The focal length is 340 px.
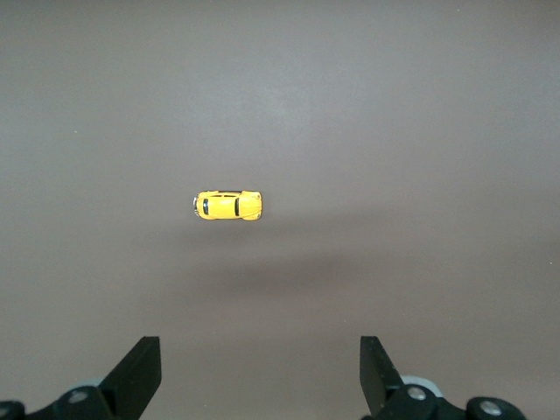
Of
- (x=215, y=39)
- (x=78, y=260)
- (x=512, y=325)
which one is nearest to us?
(x=215, y=39)

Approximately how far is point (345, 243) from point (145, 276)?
35.0 cm

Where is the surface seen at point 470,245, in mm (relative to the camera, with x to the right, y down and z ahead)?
(328, 55, 589)

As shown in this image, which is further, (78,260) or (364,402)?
(364,402)

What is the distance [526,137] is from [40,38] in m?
0.792

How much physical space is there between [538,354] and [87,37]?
95.2cm

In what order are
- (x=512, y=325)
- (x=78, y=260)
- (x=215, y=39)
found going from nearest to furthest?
(x=215, y=39) → (x=78, y=260) → (x=512, y=325)

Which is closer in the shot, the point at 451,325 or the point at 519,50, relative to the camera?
the point at 519,50

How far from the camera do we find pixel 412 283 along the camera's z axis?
599mm

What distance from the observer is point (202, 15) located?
517mm

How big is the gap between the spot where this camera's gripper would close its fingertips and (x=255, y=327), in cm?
46.7

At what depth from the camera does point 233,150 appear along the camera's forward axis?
0.554 meters

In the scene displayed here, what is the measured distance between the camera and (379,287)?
1.965 feet

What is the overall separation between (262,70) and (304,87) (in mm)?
73

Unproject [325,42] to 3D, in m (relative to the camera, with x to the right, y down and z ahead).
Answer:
(0.066, -0.268, 0.527)

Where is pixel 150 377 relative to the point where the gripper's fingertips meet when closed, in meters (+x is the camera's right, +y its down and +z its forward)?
(-0.045, 0.006, -0.025)

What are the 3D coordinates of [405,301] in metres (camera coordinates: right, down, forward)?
(0.220, 0.157, 0.605)

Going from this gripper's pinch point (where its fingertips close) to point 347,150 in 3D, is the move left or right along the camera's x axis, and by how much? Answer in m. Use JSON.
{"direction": "right", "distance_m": 0.117}

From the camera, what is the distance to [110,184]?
0.559 metres

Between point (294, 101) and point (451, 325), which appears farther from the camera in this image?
point (451, 325)

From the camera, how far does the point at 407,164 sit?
0.563 metres

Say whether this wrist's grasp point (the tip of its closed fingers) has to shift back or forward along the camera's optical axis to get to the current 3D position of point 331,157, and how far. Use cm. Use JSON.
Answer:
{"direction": "forward", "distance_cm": 39.5}

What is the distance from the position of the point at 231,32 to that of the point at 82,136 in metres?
0.291

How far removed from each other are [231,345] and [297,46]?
0.519 meters

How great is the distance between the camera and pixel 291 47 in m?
0.528

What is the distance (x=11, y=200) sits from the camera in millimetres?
560

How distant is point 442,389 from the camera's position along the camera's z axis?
0.636 m
